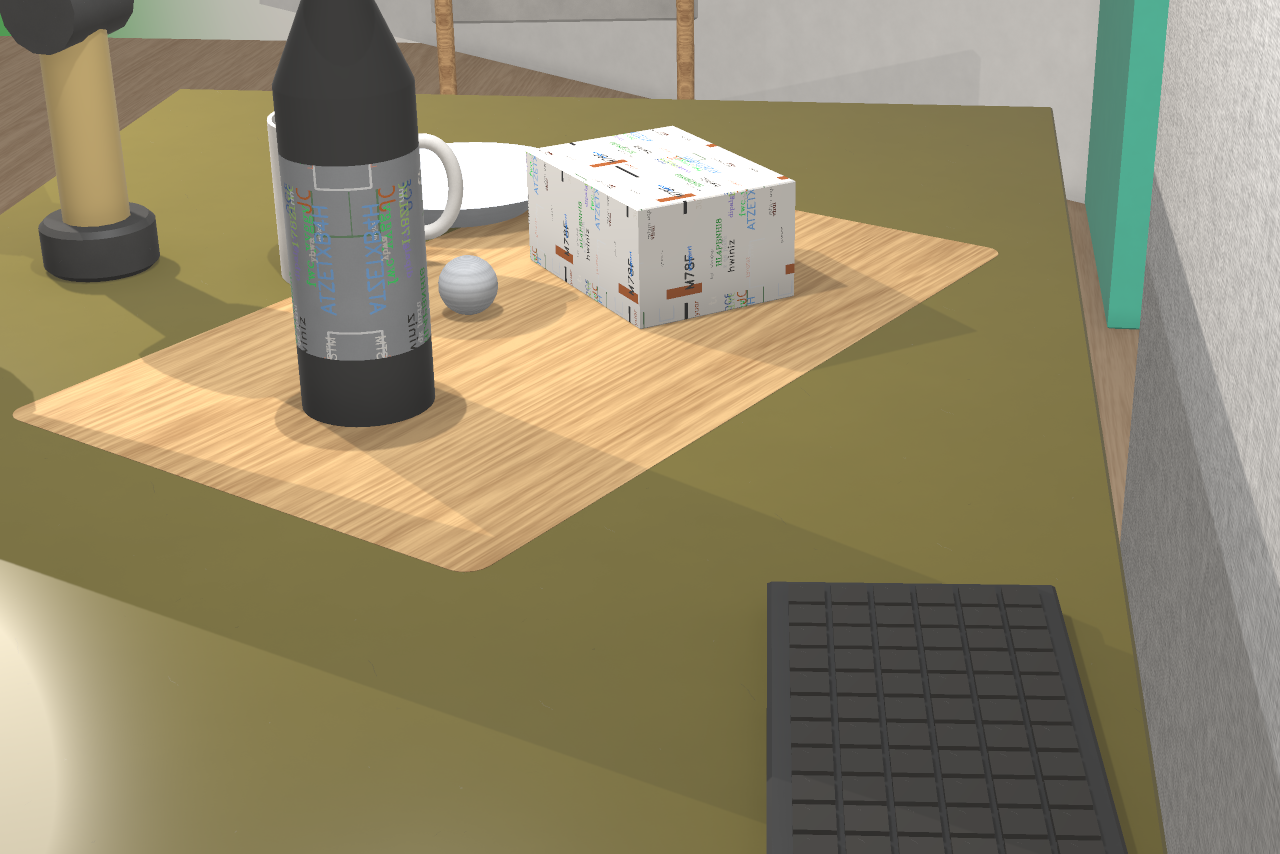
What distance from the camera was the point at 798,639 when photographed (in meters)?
0.847

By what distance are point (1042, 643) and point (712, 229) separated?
463mm

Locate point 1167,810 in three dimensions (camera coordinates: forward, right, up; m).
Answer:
(1.439, 0.384, -0.279)

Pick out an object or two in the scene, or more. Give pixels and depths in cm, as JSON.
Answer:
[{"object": "ball", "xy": [468, 285], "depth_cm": 123.7}]

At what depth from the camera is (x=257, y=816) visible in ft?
2.507

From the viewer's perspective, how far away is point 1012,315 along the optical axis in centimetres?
124.3

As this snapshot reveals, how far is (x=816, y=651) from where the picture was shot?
83.7cm

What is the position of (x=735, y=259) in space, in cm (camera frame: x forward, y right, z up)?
(124.7, 6.0, 10.6)

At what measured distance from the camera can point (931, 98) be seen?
4.521m

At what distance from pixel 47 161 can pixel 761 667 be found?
13.868ft

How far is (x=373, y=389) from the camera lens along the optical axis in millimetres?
1093

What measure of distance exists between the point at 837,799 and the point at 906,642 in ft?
0.384

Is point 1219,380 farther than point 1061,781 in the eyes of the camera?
Yes

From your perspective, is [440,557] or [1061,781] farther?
[440,557]

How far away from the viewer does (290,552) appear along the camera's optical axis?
0.966 metres

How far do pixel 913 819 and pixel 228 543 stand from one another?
0.402 m

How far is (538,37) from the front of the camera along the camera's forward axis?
17.846 ft

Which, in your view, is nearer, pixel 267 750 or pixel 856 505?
pixel 267 750
